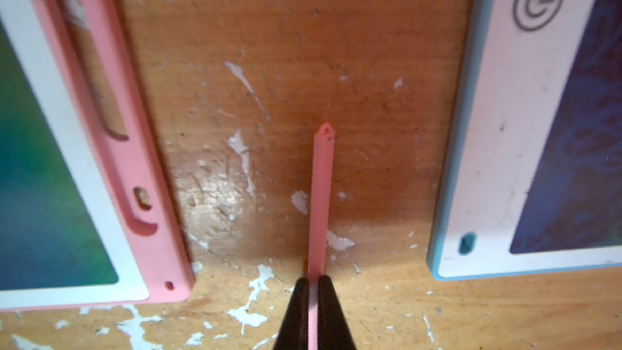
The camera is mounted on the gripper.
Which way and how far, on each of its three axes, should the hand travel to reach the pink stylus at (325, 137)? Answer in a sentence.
In the tool frame, the pink stylus at (325, 137) is offset from the fingertips by 0.2 cm right, 6.0 cm up and 0.6 cm forward.
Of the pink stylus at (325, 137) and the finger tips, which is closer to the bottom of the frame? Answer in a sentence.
The finger tips are closer to the bottom edge than the pink stylus at (325, 137).
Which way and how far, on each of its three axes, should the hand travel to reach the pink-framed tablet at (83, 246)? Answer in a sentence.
In the tool frame, the pink-framed tablet at (83, 246) is offset from the fingertips by 8.4 cm left, 2.3 cm up and 0.1 cm back.
